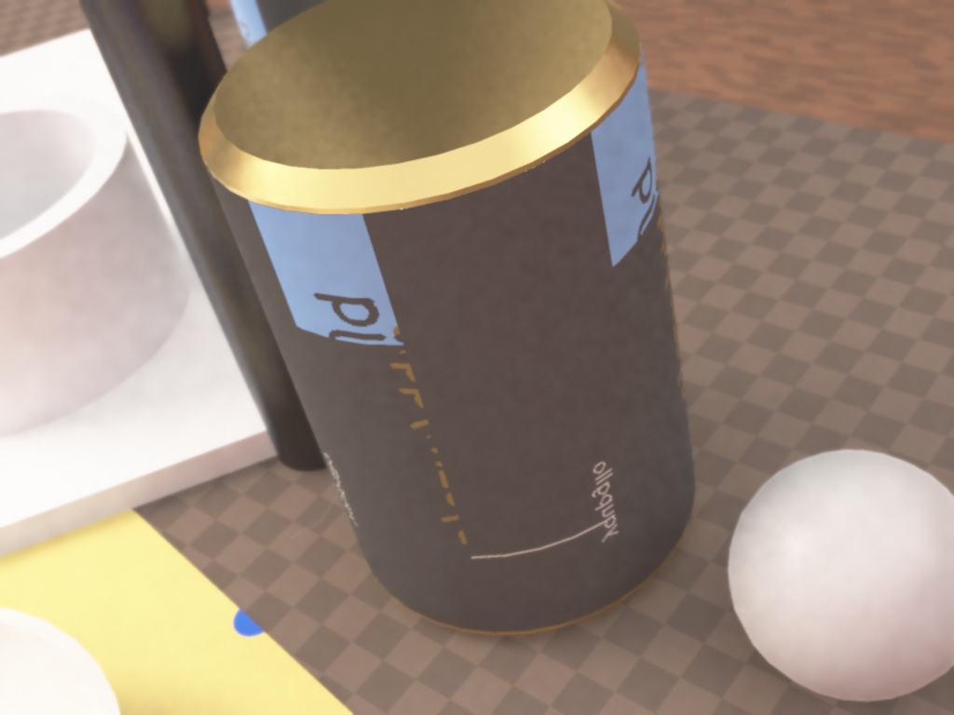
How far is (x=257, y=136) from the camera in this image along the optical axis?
7.35 inches

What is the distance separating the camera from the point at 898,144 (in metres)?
0.34

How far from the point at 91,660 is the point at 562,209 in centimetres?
12.2

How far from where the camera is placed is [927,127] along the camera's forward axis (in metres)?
1.66

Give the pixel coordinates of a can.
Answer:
(469, 293)

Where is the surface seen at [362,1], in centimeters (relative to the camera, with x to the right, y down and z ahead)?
(-2.0, -6.4, 21.7)

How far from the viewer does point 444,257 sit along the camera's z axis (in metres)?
0.18

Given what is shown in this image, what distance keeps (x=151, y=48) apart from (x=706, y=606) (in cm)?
14.8

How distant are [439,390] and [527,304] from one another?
0.069ft

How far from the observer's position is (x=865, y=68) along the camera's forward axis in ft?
5.92

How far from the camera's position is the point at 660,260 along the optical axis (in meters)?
0.21

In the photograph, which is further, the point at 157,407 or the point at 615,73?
the point at 157,407

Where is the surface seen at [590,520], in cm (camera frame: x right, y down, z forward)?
(2.1, 3.0, 22.0)

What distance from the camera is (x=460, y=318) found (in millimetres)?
185

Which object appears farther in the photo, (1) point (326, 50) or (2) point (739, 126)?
(2) point (739, 126)

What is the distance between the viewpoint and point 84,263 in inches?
11.66

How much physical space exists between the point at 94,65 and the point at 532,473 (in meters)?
0.34
